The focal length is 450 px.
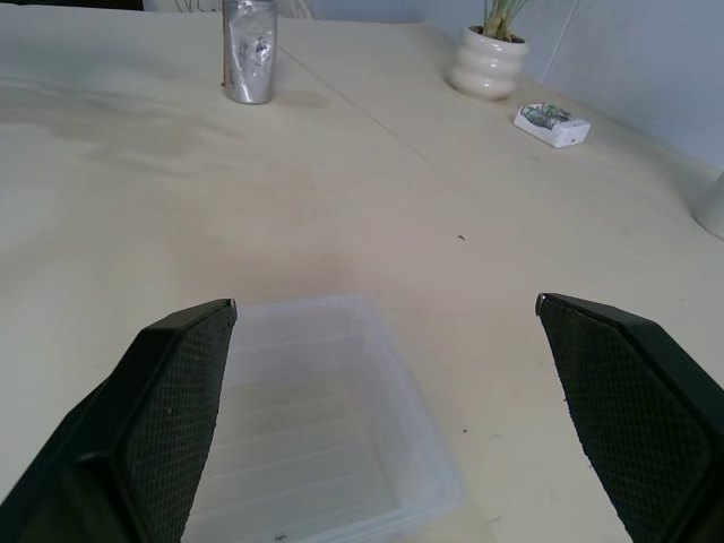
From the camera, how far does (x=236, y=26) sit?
0.423 metres

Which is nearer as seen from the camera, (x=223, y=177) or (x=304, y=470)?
(x=304, y=470)

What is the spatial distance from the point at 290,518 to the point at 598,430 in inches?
5.34

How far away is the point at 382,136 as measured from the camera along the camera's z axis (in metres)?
0.472

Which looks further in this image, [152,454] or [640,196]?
[640,196]

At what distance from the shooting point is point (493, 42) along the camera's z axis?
22.95 inches

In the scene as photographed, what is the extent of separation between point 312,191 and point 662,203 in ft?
1.232

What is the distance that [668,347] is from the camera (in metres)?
0.070

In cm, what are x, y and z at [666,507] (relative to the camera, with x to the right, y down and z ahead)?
(4.4, 3.4, 6.2)

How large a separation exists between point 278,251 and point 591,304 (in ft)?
0.762

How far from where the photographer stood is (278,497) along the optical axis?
0.179 m

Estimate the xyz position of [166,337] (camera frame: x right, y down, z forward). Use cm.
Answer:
(-3.1, 1.2, 7.4)

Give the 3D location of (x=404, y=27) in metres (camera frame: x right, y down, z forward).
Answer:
(0.096, -0.469, 0.869)

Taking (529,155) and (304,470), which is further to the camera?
(529,155)

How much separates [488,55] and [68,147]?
50.7cm

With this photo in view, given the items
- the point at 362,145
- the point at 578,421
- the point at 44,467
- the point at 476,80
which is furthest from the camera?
the point at 476,80

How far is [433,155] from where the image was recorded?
45.7 cm

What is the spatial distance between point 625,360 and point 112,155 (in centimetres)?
38.0

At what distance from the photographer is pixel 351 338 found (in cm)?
24.6

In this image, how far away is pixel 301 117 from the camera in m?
0.469

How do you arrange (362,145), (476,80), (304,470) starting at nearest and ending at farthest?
(304,470) → (362,145) → (476,80)

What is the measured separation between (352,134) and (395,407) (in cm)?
31.8

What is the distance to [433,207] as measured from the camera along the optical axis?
14.90 inches
